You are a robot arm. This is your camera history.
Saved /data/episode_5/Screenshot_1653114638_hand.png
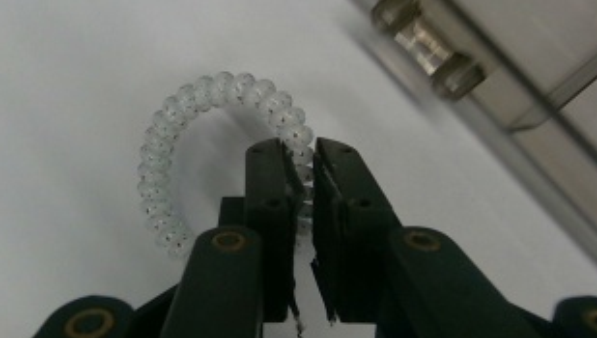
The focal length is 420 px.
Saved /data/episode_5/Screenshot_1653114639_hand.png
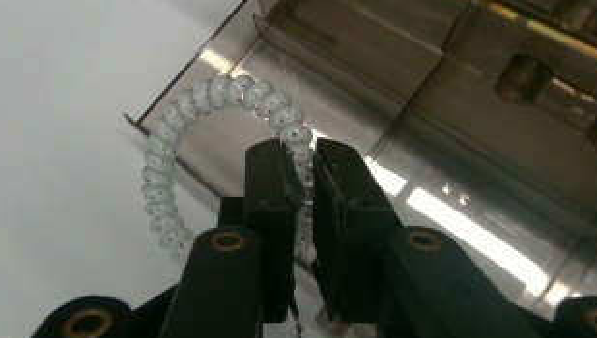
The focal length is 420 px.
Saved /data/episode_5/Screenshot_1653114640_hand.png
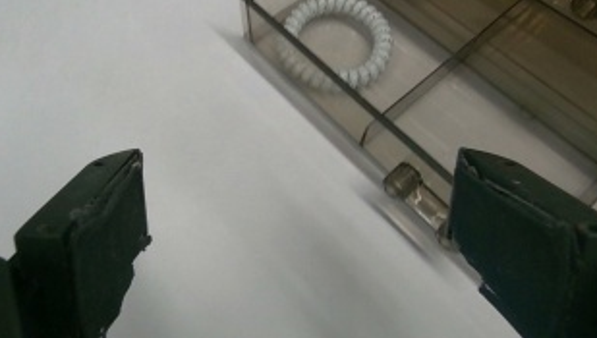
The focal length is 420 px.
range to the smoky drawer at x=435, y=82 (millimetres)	189
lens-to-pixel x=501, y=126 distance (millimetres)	187
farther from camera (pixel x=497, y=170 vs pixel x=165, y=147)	pixel x=165, y=147
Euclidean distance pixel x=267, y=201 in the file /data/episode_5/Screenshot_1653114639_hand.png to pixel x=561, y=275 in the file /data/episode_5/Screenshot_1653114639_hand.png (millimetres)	123
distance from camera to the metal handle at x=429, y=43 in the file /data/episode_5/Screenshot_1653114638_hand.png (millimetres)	119
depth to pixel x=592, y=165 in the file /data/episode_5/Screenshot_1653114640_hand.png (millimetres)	181
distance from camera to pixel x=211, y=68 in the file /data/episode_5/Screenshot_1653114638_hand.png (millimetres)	137
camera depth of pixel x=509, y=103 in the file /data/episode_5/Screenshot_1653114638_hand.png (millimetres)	126
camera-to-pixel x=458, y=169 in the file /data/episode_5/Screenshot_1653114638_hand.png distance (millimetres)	135
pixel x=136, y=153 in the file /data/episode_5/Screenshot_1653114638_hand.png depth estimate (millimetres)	136
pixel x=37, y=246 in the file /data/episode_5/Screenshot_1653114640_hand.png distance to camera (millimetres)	62
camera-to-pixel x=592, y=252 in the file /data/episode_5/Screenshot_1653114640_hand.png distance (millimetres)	68
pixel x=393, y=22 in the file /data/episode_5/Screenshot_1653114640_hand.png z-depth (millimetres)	208
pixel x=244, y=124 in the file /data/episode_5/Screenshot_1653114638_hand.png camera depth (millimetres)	136
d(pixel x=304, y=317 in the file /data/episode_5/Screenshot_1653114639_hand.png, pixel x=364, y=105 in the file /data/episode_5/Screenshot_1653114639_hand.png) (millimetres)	86
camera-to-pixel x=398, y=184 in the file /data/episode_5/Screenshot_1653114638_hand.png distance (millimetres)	136
